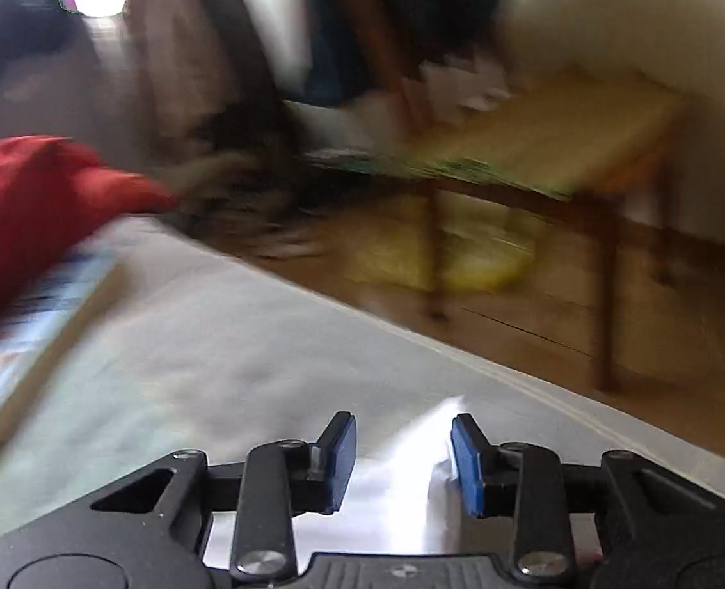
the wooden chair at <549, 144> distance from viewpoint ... 63.3 centimetres
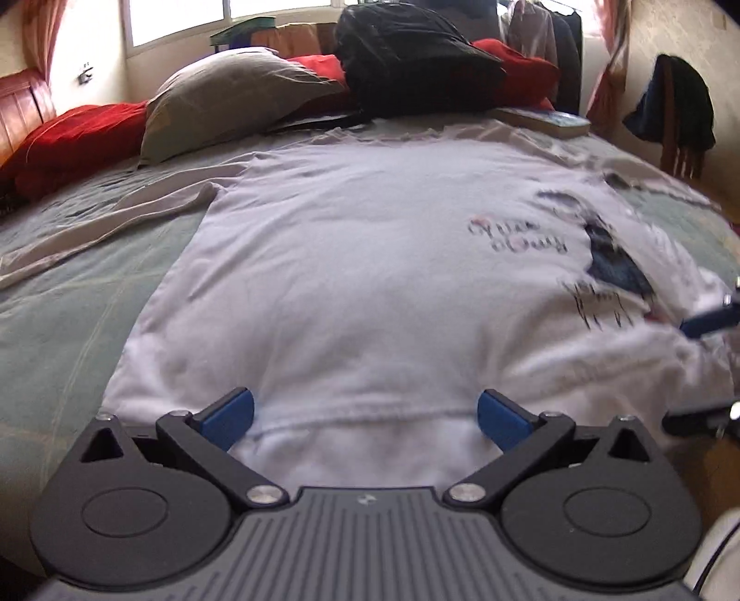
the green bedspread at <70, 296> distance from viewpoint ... 21.0 centimetres
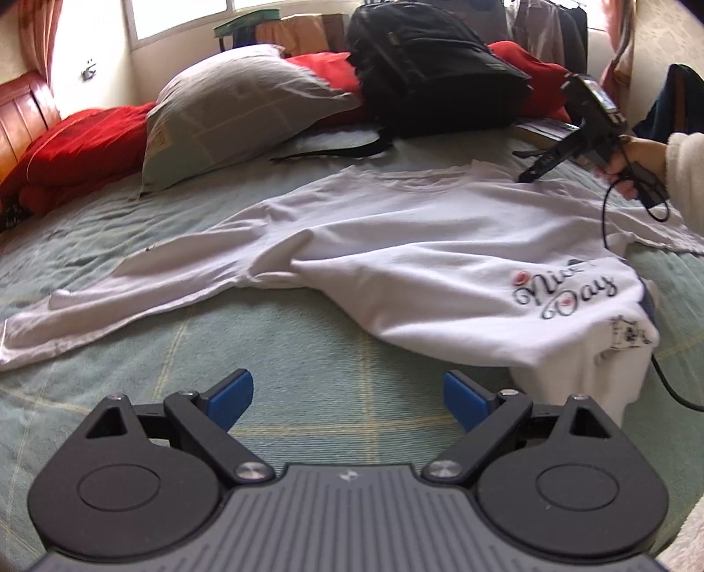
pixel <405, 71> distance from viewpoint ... 45.5 centimetres
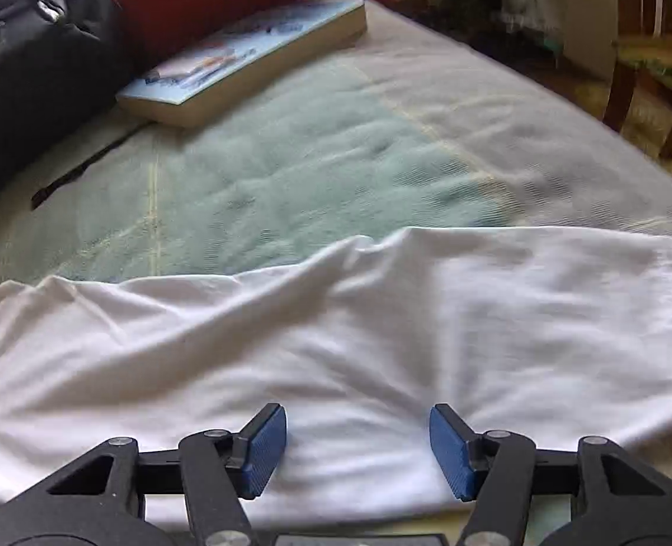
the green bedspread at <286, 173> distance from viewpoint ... 27.2 centimetres
